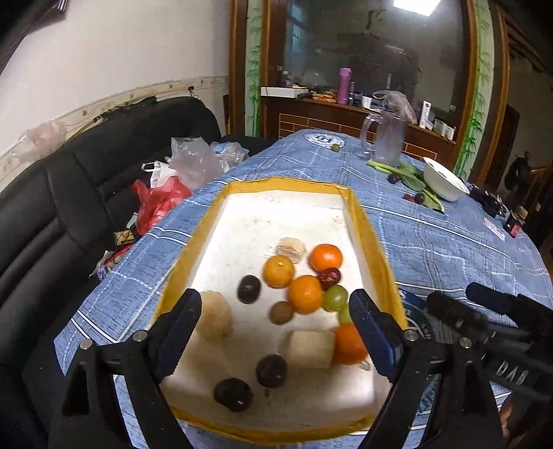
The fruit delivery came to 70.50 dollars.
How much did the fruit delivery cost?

70.50 dollars

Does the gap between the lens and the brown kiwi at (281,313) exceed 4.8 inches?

yes

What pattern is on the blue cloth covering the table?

Thin light stripes or checks

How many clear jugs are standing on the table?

One

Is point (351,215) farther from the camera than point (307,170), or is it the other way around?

point (307,170)

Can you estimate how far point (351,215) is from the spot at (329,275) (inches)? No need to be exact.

approx. 5 inches

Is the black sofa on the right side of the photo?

No, it's on the left

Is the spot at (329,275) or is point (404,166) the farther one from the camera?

point (404,166)

